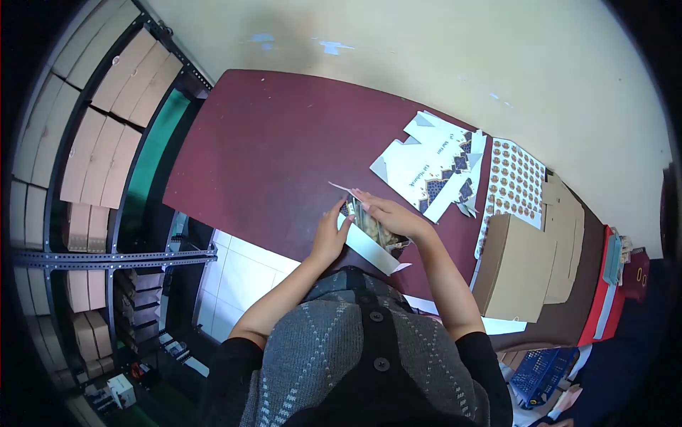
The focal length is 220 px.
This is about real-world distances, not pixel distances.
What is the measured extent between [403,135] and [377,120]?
0.336ft

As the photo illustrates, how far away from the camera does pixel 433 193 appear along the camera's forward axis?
2.096 feet

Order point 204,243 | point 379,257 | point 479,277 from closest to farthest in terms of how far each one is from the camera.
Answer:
point 379,257 < point 479,277 < point 204,243

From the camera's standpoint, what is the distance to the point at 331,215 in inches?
18.50

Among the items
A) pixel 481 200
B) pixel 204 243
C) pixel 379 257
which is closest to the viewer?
pixel 379 257

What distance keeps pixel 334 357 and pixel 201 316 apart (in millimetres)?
1783

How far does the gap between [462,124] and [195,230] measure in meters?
1.655

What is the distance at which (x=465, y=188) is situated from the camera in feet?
2.100

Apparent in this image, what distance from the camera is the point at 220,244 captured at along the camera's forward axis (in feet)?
4.635

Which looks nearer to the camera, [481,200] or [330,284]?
[330,284]

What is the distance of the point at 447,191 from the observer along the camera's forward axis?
63.7 cm

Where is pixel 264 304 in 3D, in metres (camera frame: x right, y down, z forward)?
(-0.158, 0.174, 0.386)

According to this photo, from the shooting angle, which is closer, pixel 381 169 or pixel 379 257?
pixel 379 257

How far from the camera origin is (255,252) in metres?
1.371

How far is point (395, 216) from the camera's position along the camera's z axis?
0.413 meters

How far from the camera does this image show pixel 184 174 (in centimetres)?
66.5

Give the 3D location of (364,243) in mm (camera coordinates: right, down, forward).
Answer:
(44, 59, 483)

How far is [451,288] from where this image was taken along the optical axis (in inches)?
13.72

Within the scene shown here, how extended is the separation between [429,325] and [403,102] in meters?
0.707

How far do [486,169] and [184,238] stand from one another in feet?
5.975

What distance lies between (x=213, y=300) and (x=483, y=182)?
1.809 meters

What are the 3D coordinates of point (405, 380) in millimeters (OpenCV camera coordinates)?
(69, 185, 188)
